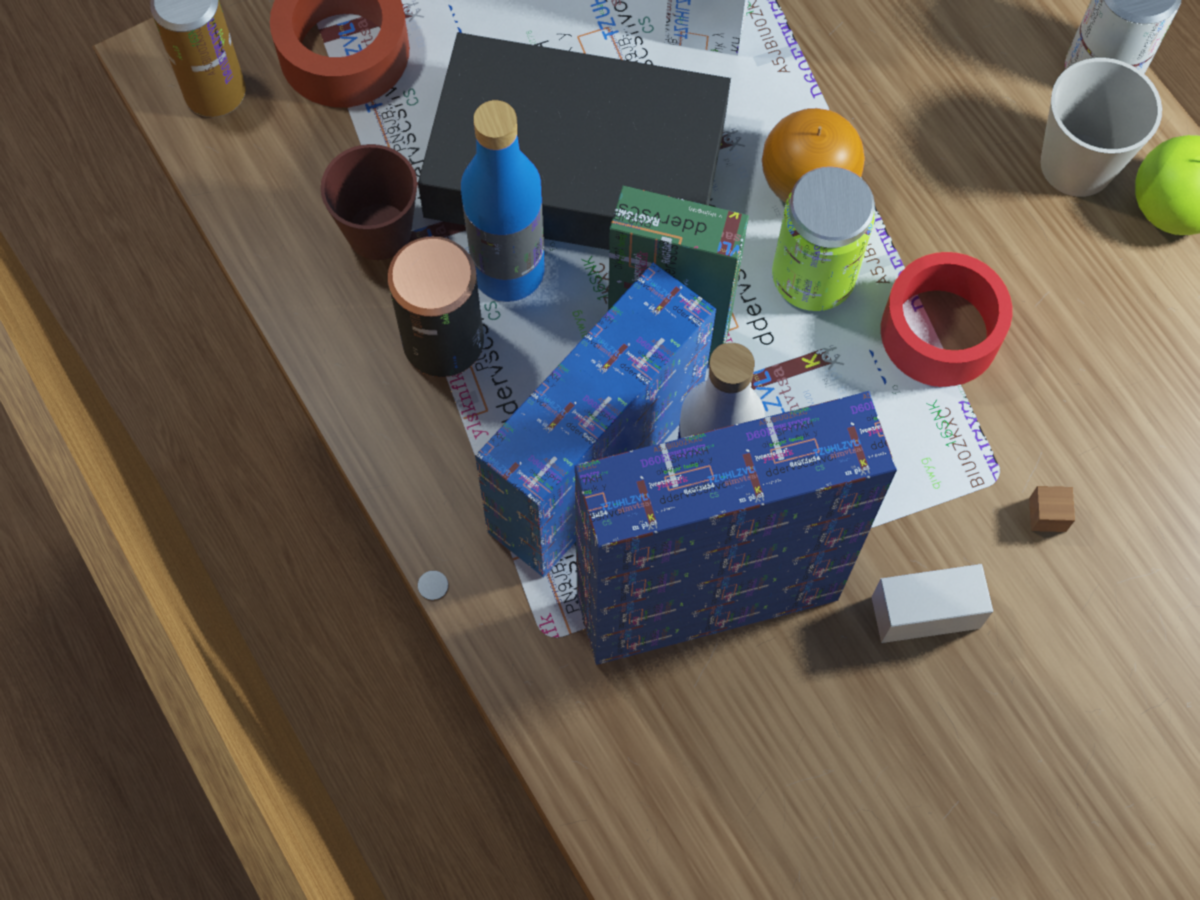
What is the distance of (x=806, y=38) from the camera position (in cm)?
157.3

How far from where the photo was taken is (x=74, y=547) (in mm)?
2310

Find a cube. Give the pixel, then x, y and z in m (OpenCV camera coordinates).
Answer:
[1052, 509], at (0.347, 0.046, 1.387)

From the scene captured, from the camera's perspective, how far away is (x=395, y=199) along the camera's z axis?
149.3 cm

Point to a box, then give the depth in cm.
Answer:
(726, 525), 113.2 cm

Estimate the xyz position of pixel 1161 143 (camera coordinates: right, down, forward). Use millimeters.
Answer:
(458, -250, 1475)

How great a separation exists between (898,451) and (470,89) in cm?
45.6

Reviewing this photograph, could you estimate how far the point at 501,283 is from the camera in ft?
4.75

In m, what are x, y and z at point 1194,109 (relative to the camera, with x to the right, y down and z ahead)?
(0.840, -0.481, 2.559)

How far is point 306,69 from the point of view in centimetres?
150.0

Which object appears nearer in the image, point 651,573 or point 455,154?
point 651,573

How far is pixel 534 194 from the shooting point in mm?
1350

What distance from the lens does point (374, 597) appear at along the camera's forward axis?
7.511 feet

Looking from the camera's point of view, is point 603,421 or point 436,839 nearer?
point 603,421

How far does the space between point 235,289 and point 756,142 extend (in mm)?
453

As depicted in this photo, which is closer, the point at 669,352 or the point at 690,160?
the point at 669,352

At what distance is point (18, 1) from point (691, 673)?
1743 millimetres

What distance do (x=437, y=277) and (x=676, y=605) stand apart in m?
0.30

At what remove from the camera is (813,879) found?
131.1 cm
